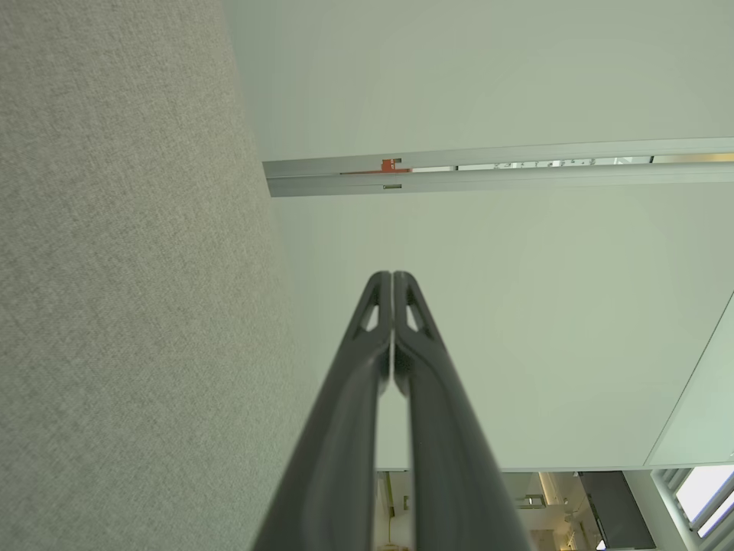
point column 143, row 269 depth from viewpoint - 0.205 m.
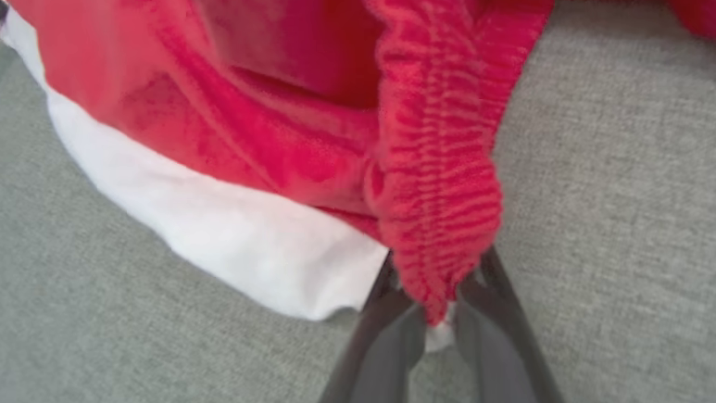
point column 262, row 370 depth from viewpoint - 0.115 m.
